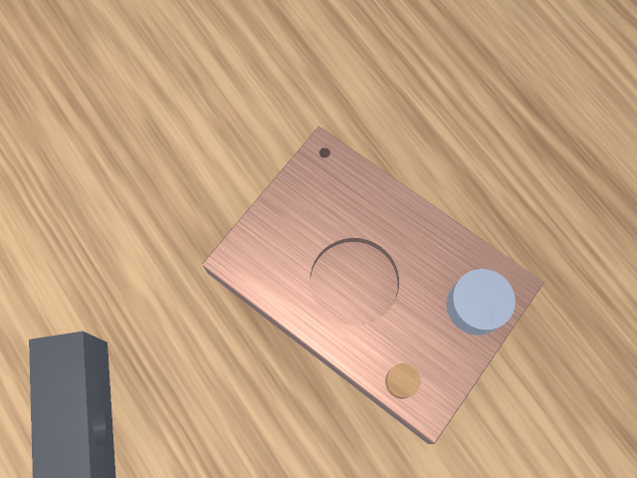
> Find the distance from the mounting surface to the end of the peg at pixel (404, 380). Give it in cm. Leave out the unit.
0.9
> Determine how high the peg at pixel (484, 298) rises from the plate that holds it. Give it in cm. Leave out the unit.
1.6
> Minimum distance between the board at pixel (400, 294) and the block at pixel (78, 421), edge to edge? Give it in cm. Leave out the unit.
5.9
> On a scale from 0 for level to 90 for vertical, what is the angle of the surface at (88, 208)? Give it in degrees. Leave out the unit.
0
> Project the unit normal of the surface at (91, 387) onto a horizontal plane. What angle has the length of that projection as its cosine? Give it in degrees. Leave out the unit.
0
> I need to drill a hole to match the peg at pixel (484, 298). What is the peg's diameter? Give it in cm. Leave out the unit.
2.8
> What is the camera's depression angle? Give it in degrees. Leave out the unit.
73
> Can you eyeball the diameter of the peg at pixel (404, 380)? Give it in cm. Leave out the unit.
1.5
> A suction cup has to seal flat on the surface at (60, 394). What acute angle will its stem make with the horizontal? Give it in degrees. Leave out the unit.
90
